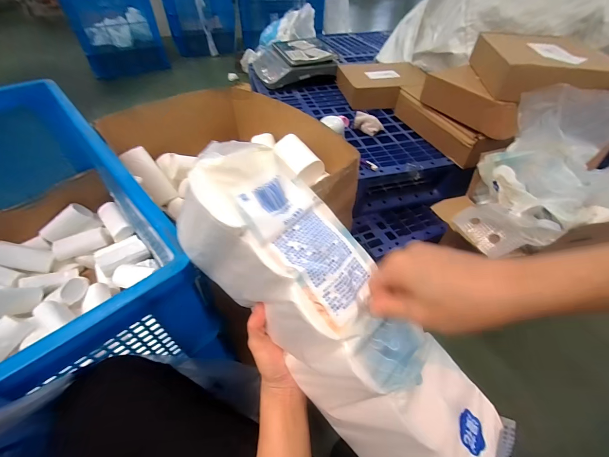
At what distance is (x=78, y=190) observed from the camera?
89.9cm

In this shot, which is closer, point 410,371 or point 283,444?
point 410,371

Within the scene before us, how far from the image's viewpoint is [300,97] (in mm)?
1156

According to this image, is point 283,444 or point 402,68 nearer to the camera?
point 283,444

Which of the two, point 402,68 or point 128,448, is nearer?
point 128,448

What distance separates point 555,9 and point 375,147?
2.163 ft

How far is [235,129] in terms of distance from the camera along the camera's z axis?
0.799m

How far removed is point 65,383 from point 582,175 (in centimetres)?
89.3

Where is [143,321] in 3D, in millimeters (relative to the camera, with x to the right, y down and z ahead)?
(-194, 113, 337)

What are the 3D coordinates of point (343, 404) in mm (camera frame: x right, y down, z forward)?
(37, 169, 268)

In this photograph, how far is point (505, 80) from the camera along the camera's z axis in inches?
25.56

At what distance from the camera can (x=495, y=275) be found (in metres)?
0.178

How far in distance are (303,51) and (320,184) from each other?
1026mm

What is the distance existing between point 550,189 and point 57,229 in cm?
127.9

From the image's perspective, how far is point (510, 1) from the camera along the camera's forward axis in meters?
0.884

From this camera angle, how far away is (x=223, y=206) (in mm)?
222

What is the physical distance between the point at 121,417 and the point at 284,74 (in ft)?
4.015

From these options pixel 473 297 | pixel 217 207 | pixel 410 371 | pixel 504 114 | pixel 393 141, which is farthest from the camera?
pixel 393 141

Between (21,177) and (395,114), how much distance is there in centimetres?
121.3

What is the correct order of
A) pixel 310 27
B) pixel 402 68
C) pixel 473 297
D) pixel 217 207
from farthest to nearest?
pixel 310 27 > pixel 402 68 > pixel 217 207 > pixel 473 297

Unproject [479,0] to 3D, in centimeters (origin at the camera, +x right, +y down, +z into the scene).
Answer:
(58.3, -75.9, 92.5)

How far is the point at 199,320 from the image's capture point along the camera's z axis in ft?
1.352

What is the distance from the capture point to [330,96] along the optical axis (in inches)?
45.95
